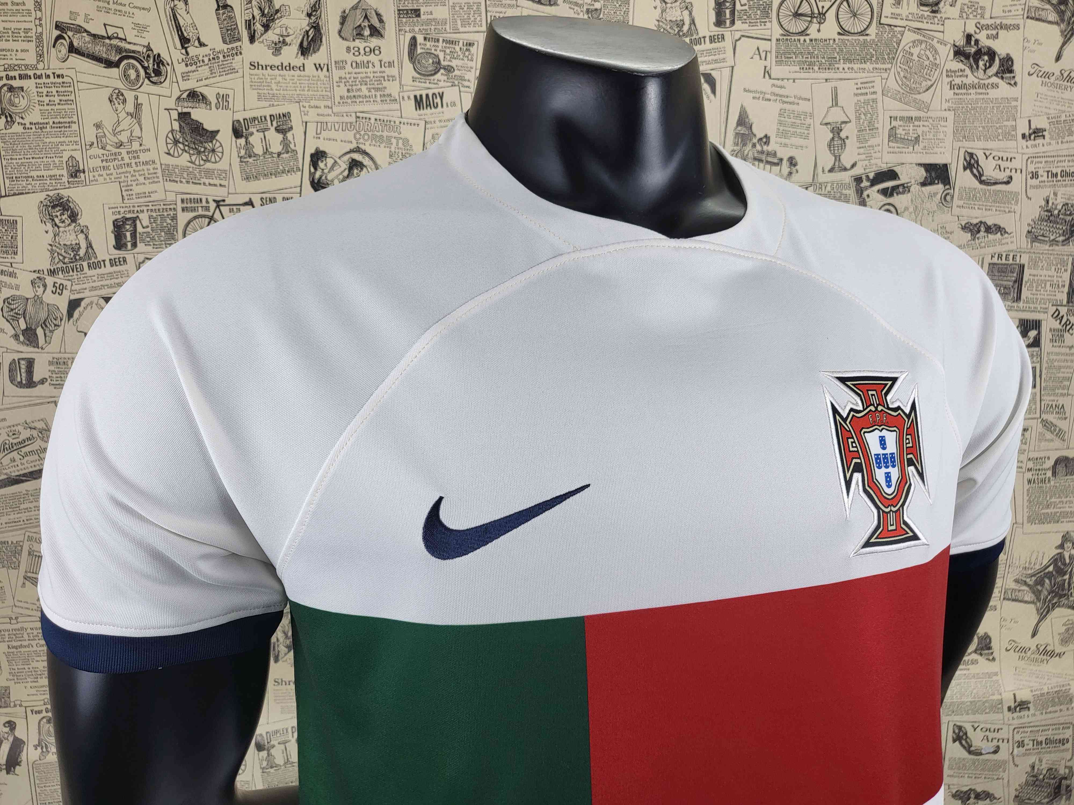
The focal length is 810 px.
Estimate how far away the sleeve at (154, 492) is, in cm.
36.1
